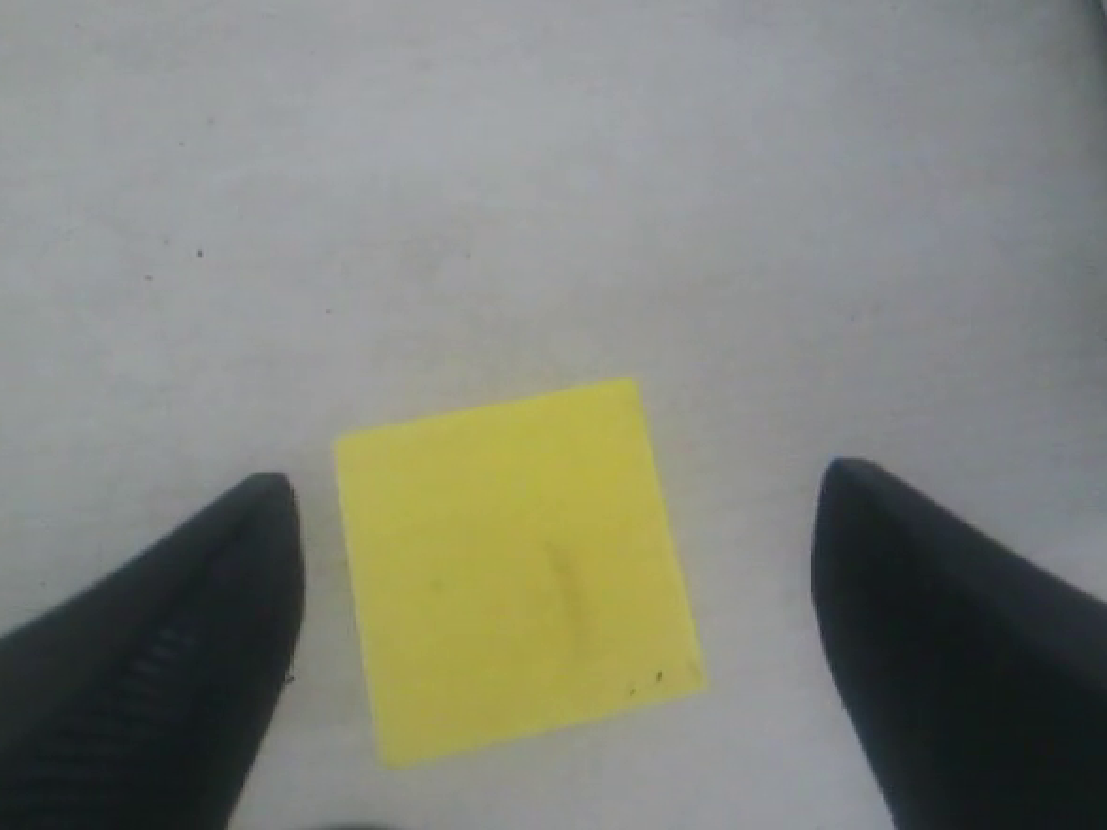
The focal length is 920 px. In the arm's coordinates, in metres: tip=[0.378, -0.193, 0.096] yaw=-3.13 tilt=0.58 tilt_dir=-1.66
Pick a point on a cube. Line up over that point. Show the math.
Cube: at (517, 568)
Spot straight below the gripper: (559, 570)
Offset right in the picture ≈ -0.008 m
Offset up in the picture ≈ 0.000 m
Picture right, in the arm's axes = (cos(yaw), sin(yaw)) = (cos(-3.13), sin(-3.13)) = (-1.000, -0.012)
Picture up, in the arm's axes = (-sin(yaw), cos(yaw)) = (0.012, -1.000)
Move = offset right * picture right + offset up * picture up = -0.008 * (-1.000, -0.012) + 0.000 * (0.012, -1.000) = (0.008, 0.000) m
Target = tip + move = (0.378, -0.193) + (0.008, 0.000) = (0.386, -0.193) m
Distance to move = sqrt(0.008^2 + 0.000^2) = 0.008 m
Lined up to begin with (within 0.02 m)? 0.008 < 0.02, so yes
